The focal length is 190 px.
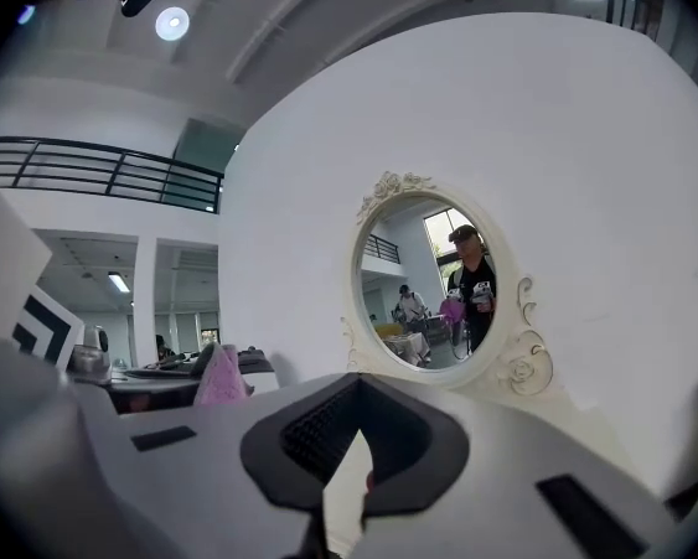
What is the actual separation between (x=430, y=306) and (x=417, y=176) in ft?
1.317

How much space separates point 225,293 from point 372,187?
1.775 metres

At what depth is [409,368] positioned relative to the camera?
0.534 meters

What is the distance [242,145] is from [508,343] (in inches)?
119.18

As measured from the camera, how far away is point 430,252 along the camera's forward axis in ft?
1.796

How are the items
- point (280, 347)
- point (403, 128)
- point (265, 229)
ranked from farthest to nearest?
point (265, 229)
point (280, 347)
point (403, 128)

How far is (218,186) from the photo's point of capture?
2289 millimetres

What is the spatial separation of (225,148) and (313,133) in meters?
2.768

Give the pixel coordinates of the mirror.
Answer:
(427, 291)

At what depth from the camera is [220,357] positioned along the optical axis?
0.139 m

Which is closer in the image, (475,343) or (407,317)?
(475,343)

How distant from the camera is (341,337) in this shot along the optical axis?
68.6 cm

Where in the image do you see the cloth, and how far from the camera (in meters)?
(221,378), 0.128 meters

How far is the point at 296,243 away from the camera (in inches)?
35.24

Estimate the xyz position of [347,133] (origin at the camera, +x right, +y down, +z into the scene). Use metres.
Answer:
(-0.013, -0.654, 0.718)

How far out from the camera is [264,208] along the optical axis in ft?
3.861

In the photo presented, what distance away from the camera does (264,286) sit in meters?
1.108

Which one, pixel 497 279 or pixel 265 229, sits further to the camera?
pixel 265 229

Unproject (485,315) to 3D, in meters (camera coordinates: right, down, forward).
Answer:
(0.355, 0.094, 0.416)
